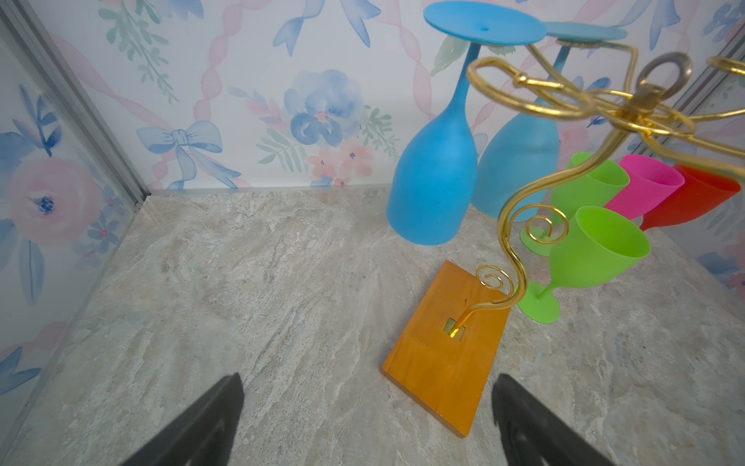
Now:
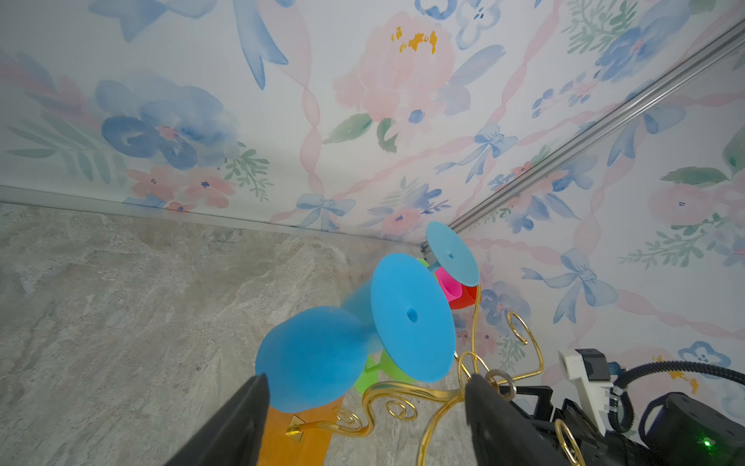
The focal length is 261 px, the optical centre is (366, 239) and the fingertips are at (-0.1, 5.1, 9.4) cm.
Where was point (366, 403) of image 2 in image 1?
[500, 237]
